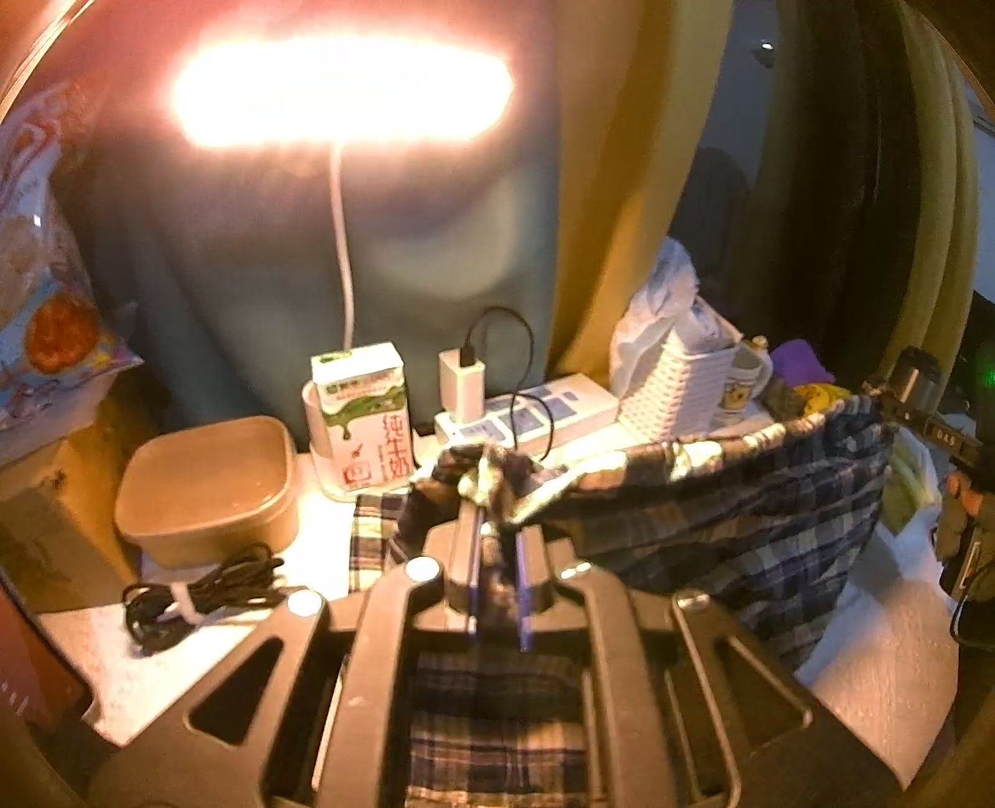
> Before I do anything, I need to know how wide the milk carton at (360,383) is. Give it in centimeters.
6.2
> Can you tell me which is farther away, the power strip at (582,408) or the milk carton at (360,383)?
power strip
